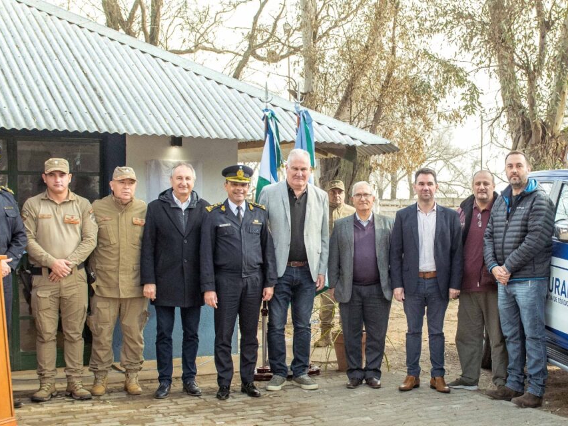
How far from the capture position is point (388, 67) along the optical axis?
728 inches

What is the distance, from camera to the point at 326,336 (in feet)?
27.9

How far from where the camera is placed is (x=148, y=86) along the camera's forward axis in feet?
27.1

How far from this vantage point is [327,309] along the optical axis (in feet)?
27.9

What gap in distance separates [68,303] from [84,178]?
1663 millimetres

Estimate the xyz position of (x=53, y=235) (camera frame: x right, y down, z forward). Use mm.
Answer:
(-1937, 194, 6604)

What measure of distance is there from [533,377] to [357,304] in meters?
1.74

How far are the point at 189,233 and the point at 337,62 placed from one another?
41.8 ft

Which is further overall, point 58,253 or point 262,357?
point 262,357

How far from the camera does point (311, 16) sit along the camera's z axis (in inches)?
748

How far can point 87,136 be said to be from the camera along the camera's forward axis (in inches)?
308

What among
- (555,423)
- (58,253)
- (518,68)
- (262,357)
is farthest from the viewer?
(518,68)

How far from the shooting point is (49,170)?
6586 mm

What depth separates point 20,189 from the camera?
25.1 feet

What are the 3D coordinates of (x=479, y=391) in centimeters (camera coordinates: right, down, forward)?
(178, 162, 690)

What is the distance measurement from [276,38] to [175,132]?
1527 centimetres

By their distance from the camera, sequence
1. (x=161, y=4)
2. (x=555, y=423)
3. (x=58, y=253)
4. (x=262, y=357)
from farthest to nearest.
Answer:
(x=161, y=4) → (x=262, y=357) → (x=58, y=253) → (x=555, y=423)

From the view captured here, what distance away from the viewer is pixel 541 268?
236 inches

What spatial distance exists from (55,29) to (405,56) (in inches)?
455

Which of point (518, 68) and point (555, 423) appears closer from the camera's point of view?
point (555, 423)

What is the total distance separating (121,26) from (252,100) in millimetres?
16561

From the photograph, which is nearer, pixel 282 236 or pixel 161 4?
pixel 282 236

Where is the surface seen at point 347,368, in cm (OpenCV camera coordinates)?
(60, 147, 721)
